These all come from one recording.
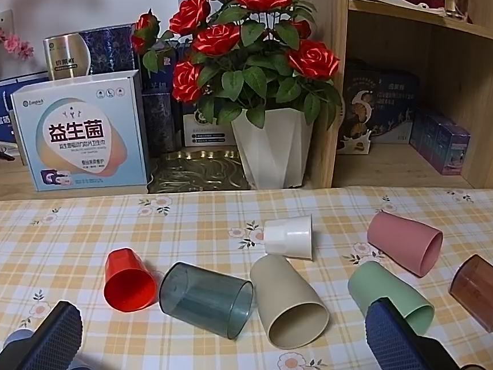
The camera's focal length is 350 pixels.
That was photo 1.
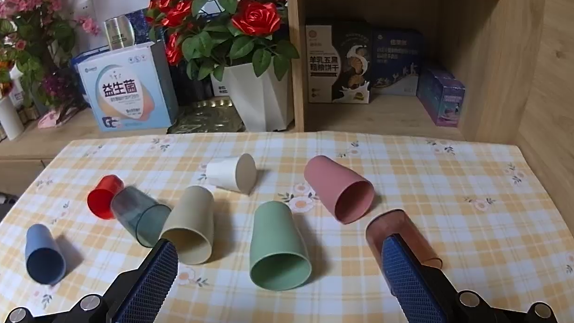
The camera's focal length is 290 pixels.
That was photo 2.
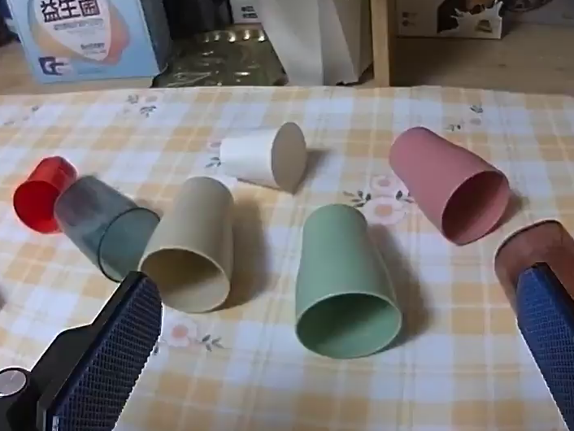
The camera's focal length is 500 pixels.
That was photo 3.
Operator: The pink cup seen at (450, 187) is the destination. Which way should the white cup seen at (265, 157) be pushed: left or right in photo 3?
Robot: right
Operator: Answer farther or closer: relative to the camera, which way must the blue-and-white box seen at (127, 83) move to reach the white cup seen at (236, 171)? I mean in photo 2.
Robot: closer
